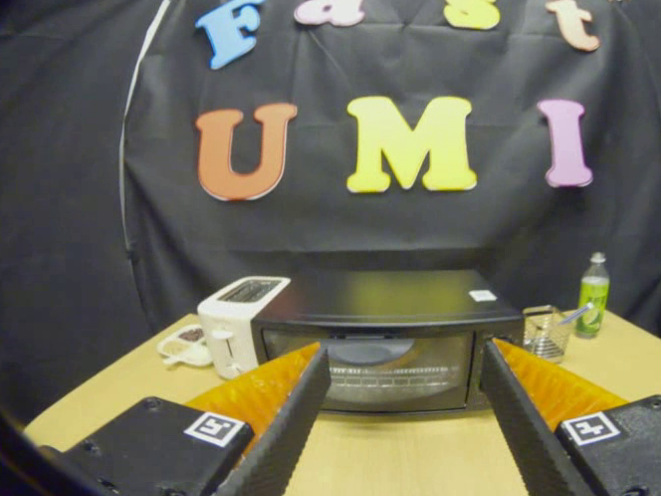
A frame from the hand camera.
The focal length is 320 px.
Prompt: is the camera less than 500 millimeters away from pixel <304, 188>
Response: no

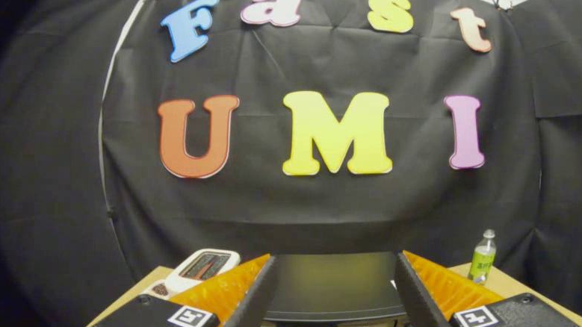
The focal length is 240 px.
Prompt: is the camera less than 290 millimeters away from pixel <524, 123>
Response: no

